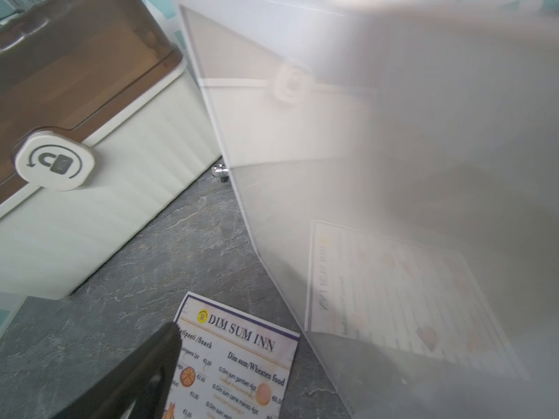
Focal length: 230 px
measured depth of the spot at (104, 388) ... 6.6 centimeters
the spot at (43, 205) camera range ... 25.3 centimeters
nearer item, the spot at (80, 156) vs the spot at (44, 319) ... The spot at (80, 156)
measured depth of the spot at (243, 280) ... 25.9 centimeters
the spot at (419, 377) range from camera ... 14.4 centimeters
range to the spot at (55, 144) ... 22.3 centimeters
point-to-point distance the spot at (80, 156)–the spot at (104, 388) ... 24.5 centimeters
